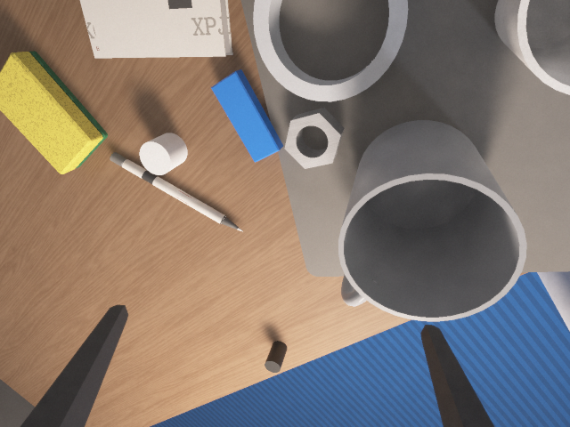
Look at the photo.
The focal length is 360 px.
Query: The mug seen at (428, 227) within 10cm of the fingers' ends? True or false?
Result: false
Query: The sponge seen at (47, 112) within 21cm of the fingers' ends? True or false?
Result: false
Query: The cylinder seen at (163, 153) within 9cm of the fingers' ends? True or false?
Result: false
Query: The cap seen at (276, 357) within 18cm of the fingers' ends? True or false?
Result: false
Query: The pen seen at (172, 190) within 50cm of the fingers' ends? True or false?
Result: true
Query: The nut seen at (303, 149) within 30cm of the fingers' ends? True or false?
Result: true
